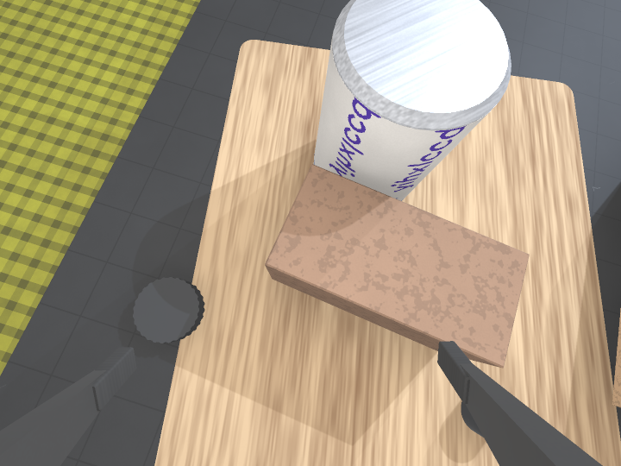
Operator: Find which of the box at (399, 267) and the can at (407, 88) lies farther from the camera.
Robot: The box is farther.
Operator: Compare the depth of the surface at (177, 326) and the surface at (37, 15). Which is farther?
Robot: Looks like the surface at (37, 15).
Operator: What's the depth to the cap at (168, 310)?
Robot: About 182 millimeters from the camera.
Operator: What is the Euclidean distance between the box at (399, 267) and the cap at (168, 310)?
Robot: About 135 millimeters, straight-line.
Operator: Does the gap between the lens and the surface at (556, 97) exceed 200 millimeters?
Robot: Yes.
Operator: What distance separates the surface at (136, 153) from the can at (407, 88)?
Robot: roughly 191 millimeters
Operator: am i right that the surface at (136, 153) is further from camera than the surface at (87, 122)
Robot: No.
